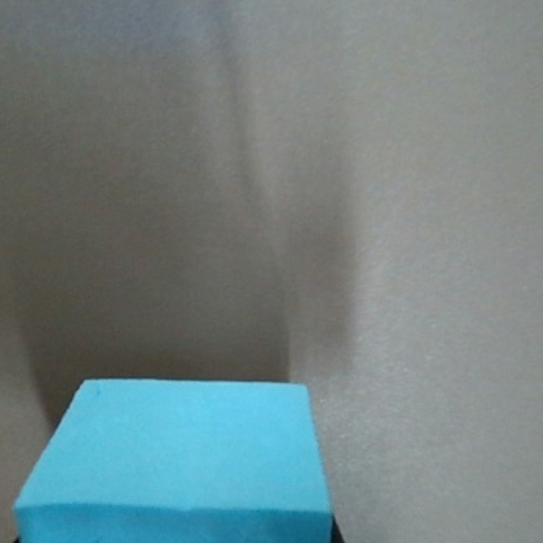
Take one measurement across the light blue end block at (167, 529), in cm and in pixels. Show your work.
Actual size ≈ 5.8 cm
Edges: (19, 529), (330, 529)
Apparent size = 330 - 19 = 311 px
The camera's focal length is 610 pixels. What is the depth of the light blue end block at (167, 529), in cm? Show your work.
Distance from the camera = focal length · actual size / apparent size = 610 · 5.8 / 311 = 11.4 cm
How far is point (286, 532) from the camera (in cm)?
11.2
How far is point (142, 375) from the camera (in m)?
0.18
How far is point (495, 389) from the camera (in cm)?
18.1
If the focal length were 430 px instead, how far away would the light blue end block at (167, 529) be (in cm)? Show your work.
Distance from the camera = focal length · actual size / apparent size = 430 · 5.8 / 311 = 8.0 cm
